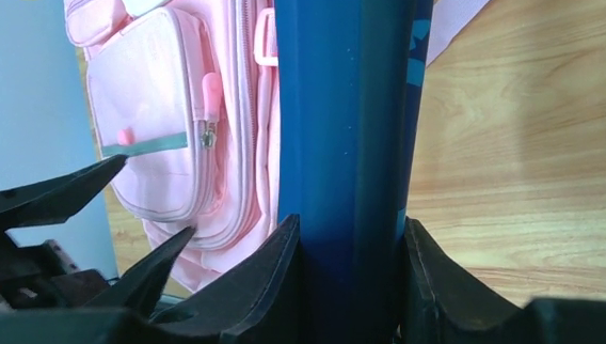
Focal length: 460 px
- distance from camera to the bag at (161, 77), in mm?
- 326 millimetres
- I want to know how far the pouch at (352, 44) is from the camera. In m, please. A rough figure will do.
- 0.09 metres
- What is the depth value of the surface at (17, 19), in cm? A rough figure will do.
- 81 centimetres
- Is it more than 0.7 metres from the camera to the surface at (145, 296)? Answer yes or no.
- No
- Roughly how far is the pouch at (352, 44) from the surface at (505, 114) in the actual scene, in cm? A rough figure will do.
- 20 centimetres
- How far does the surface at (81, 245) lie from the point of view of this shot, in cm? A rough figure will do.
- 84 centimetres
